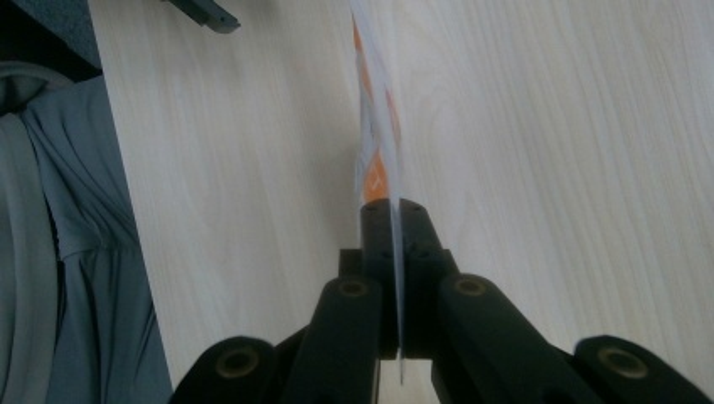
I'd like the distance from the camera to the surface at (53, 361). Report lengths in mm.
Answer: About 319 millimeters from the camera.
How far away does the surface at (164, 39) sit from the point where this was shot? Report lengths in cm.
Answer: Around 29.0 centimeters.
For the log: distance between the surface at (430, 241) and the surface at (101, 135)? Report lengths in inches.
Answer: 14.8 inches or so.
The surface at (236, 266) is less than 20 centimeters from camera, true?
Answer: no
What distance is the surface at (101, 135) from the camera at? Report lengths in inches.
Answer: Depth: 13.8 inches.
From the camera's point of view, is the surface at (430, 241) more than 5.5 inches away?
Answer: no
